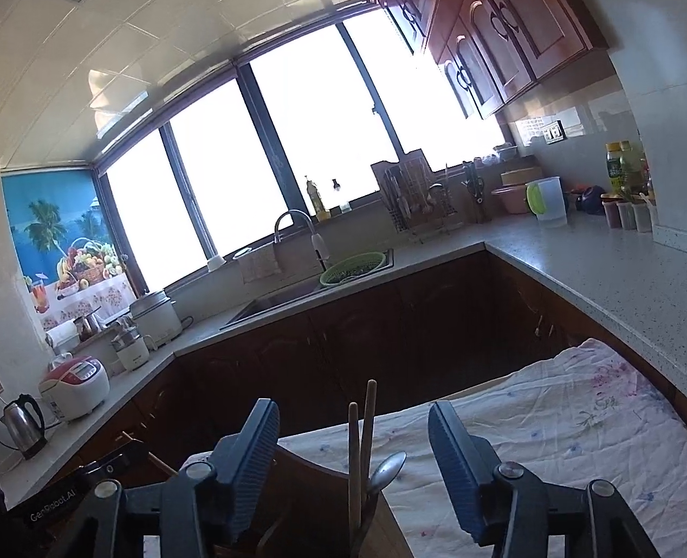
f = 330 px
Q1. Report the depth value at the point at (152, 106). Give it in inches.
A1. 71.4 inches

Q2. How far do you reckon the point at (597, 352) is from the point at (614, 290) in inches?
A2. 5.4 inches

Q3. Give the depth of the point at (248, 456) relative to the camera. Give it in inches.
A3. 3.2 inches

Q4. Pick the nearer of the point at (597, 352) and the point at (426, 77).
A4. the point at (597, 352)

Q5. Which is farther from the spot the photo was taken from, the point at (614, 290) or the point at (154, 90)?
A5. the point at (154, 90)

Q6. Need depth of the point at (607, 244) from the camera. Give it in inches.
A6. 24.7 inches

